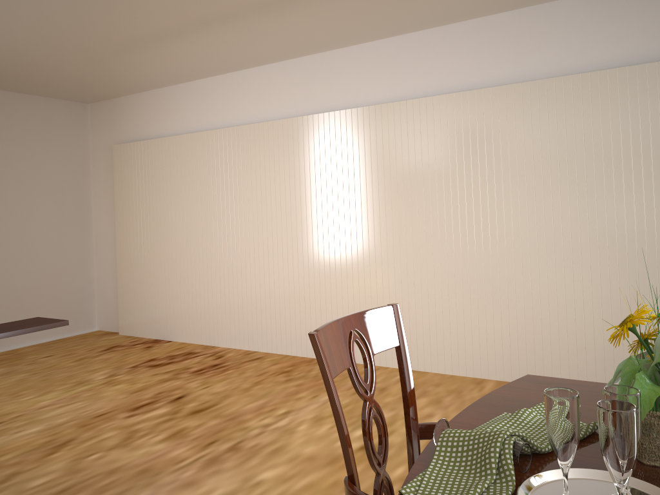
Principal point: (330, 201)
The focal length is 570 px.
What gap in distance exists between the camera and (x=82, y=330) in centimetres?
601

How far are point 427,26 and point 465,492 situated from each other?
3695 mm

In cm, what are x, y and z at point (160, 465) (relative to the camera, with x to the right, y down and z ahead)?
(-80, 124, 268)

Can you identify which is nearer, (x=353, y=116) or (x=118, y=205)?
(x=353, y=116)

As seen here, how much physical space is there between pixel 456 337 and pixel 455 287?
347 mm

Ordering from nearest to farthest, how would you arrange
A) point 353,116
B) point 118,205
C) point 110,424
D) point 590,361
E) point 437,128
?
1. point 110,424
2. point 590,361
3. point 437,128
4. point 353,116
5. point 118,205

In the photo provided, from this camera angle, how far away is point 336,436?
2946 mm

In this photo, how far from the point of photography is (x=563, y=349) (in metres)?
3.56

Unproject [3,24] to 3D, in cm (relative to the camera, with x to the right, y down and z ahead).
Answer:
(-210, -114, 366)

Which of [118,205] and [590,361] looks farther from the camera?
[118,205]

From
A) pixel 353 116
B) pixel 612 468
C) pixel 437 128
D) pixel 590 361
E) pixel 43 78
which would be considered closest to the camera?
pixel 612 468

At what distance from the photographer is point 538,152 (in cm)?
363

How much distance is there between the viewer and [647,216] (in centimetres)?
331

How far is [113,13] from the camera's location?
140 inches

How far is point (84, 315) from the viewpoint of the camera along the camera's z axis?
604 centimetres

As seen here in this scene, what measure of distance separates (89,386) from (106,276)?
219cm

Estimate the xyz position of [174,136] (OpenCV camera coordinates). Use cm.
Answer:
(-147, -62, 540)

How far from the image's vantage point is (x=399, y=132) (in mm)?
4149

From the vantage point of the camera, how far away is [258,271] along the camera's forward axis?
4.86 metres

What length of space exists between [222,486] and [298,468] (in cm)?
35

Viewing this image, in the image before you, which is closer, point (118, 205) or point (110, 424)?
point (110, 424)

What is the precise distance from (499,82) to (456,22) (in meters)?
0.54

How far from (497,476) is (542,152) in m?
3.11
